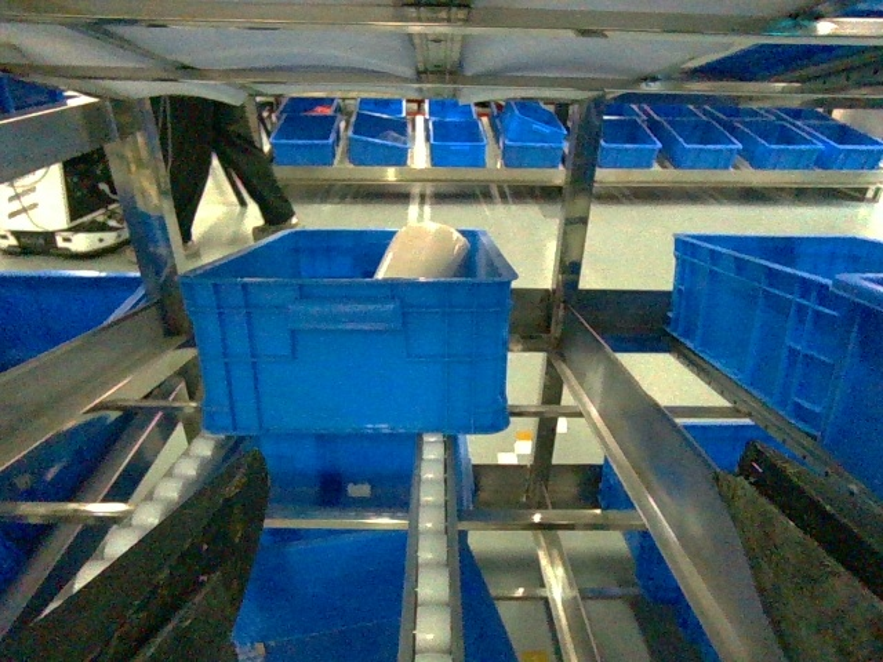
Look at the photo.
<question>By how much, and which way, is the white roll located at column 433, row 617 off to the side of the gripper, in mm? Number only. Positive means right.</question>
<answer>-20</answer>
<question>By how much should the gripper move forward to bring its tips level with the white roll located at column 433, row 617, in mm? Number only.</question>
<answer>152</answer>
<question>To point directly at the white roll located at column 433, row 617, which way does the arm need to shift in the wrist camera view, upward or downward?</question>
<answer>down</answer>
